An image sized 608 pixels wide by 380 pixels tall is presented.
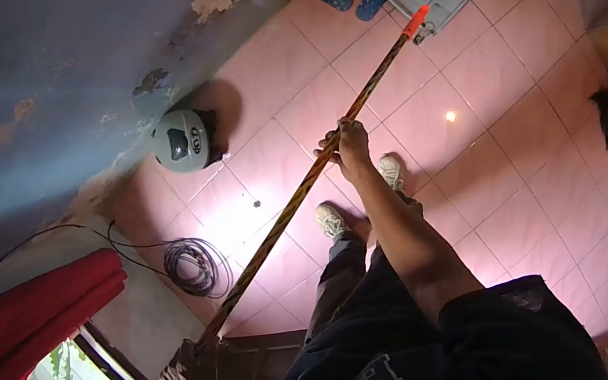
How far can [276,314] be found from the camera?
150.1 centimetres

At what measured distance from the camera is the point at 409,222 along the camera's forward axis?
44.7cm

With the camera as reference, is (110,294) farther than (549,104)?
Yes

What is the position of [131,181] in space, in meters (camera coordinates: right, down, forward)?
(-0.854, -0.012, 1.476)

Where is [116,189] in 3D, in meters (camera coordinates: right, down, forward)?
(-0.949, 0.031, 1.483)

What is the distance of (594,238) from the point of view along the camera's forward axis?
112.9cm

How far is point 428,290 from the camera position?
37.5cm

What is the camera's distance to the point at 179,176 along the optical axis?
1406mm

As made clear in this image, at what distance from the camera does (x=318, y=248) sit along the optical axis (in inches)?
54.51

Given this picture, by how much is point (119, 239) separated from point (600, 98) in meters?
2.308

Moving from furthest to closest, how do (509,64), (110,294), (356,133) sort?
1. (110,294)
2. (509,64)
3. (356,133)

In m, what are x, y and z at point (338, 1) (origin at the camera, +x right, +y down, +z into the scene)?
(0.113, -0.693, 1.080)

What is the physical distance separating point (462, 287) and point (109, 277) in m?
1.376

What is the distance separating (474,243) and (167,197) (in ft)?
4.456

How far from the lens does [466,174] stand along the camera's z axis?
3.917 ft

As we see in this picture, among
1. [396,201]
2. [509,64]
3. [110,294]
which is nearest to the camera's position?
[396,201]

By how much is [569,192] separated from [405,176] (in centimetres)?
78.3

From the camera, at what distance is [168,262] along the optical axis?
1.517m

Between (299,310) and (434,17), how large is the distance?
1.353 m

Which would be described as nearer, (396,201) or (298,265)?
(396,201)

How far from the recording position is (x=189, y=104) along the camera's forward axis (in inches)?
51.08

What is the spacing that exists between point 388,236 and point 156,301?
1.382 meters
